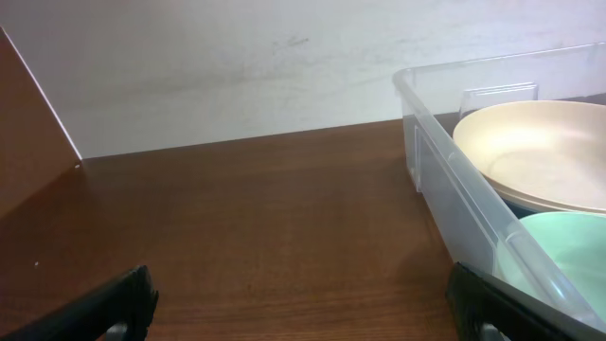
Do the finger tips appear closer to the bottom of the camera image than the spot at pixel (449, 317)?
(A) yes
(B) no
B
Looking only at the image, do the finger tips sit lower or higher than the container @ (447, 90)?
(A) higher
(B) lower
B
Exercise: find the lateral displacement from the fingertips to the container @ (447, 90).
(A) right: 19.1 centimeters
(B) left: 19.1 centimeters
A
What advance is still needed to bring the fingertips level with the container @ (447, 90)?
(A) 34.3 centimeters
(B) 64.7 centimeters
A
